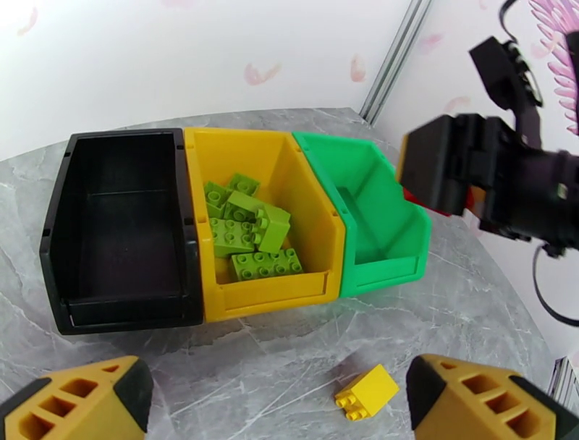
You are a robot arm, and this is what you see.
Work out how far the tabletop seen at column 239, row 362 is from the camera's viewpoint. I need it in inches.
Close to 9.1 in.
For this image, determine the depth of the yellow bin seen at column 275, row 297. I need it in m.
Around 0.239 m.
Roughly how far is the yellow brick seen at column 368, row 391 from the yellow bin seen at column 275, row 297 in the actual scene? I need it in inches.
Approximately 4.4 in.
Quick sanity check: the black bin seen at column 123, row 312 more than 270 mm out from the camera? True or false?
False
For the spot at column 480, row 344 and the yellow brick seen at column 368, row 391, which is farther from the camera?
The spot at column 480, row 344, I'd say.
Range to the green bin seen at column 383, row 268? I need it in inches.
11.2 in.
